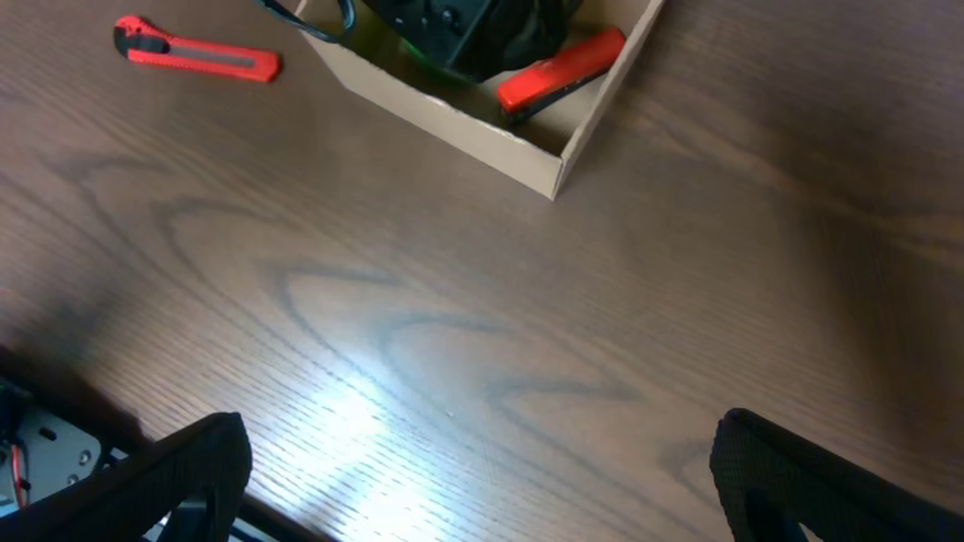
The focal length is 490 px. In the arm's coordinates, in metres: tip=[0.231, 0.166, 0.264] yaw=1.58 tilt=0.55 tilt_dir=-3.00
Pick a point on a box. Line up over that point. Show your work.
Box: pixel (533, 151)
Going straight down, the gripper lands at: (508, 357)
Error right in the image ≈ 0.016 m
Error up in the image ≈ 0.121 m
Image right, in the arm's axes = (cos(yaw), sin(yaw)) = (cos(1.58), sin(1.58)) = (-0.009, 1.000)
Image up, in the arm's axes = (-sin(yaw), cos(yaw)) = (-1.000, -0.009)
Move = error right × image right + error up × image up = 0.016 × (-0.009, 1.000) + 0.121 × (-1.000, -0.009) = (-0.121, 0.015) m
Goal = tip + move = (0.231, 0.166) + (-0.121, 0.015) = (0.110, 0.181) m
Length of the move = √((-0.121)² + 0.015²) = 0.122 m
Lined up before the move (within 0.02 m)? 0.122 ≥ 0.02, so no
